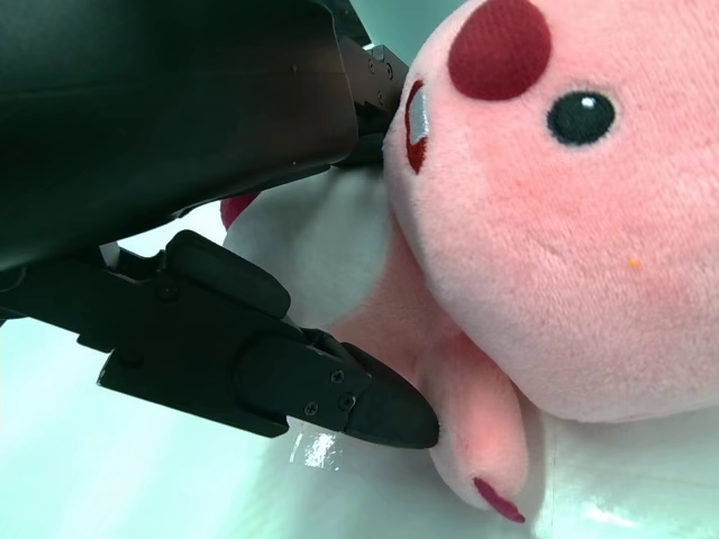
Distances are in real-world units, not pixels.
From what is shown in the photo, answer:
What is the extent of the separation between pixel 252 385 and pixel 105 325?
2.7cm

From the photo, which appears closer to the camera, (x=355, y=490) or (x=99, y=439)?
(x=355, y=490)

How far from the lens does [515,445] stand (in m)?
0.110

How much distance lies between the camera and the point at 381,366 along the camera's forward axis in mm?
102

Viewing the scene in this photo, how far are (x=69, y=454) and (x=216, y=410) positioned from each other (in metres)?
0.199

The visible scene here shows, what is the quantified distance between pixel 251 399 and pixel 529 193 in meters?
0.063

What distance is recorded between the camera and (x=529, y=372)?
0.302 feet

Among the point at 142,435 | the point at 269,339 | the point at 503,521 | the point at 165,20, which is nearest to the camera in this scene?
the point at 165,20

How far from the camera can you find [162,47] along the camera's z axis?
6.0 cm

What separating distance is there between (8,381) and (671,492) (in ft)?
1.264

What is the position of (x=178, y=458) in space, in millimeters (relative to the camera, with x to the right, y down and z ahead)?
(-78, 79, 183)

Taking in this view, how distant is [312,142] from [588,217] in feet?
0.161

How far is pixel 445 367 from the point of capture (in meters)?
0.116

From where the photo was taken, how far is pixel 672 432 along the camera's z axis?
0.112m

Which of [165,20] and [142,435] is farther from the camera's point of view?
[142,435]

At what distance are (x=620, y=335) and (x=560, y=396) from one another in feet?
0.072

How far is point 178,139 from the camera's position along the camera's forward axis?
0.204 feet

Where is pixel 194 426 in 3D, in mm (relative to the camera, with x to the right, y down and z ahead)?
(-74, 68, 193)

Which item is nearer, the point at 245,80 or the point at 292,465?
the point at 245,80

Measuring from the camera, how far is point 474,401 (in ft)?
0.360

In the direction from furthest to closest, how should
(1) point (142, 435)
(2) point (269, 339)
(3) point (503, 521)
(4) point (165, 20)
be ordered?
(1) point (142, 435)
(3) point (503, 521)
(2) point (269, 339)
(4) point (165, 20)

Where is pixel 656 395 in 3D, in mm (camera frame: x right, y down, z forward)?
(55, 24, 83)

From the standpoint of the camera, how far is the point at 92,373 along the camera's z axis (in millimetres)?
261
